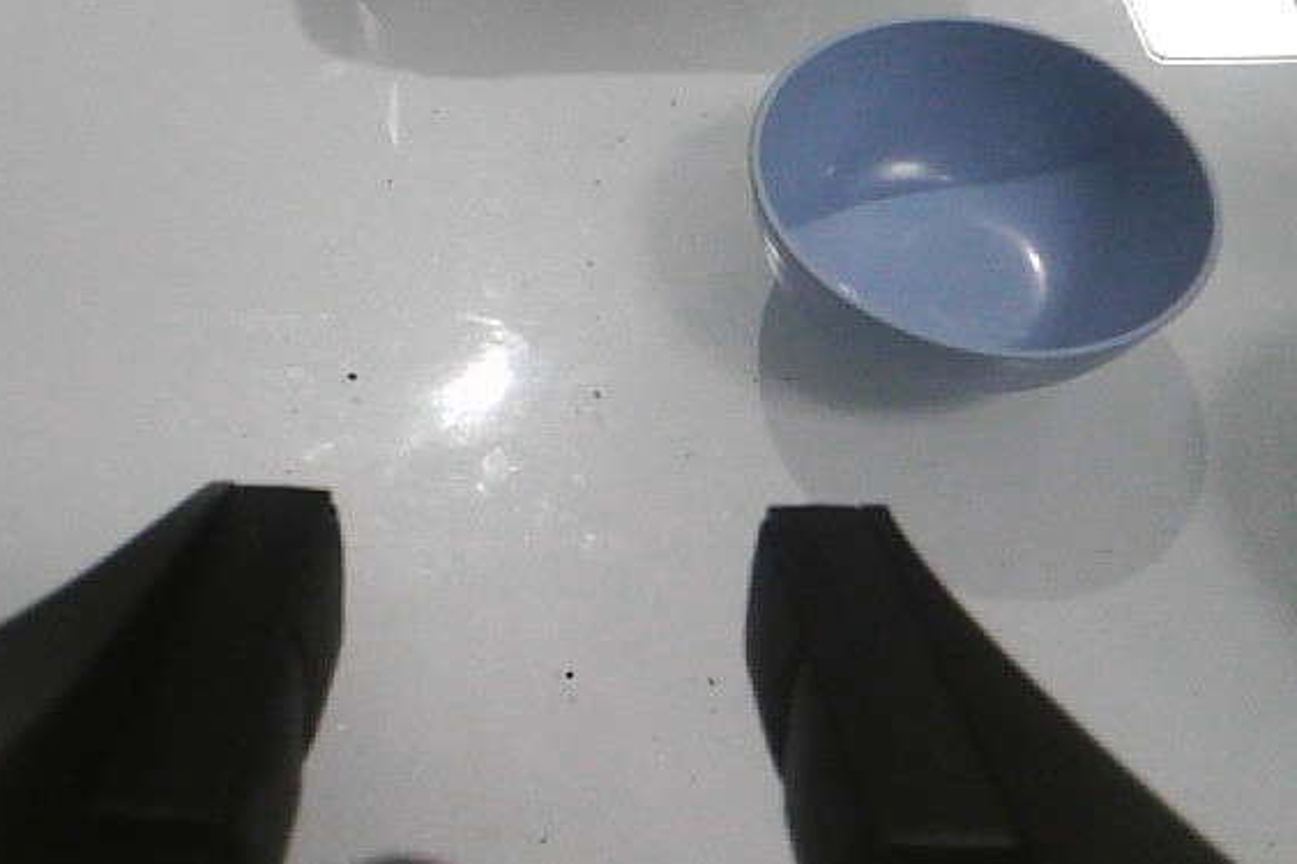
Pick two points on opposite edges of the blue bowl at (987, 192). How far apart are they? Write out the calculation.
True size ≈ 13.3 cm
Edge pixels: (762, 99), (1203, 274)
Size in the image = √((1203 - 762)² + (274 - 99)²) = 474 px
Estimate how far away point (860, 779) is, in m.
0.078
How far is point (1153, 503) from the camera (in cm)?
33.5
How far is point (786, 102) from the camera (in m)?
0.362
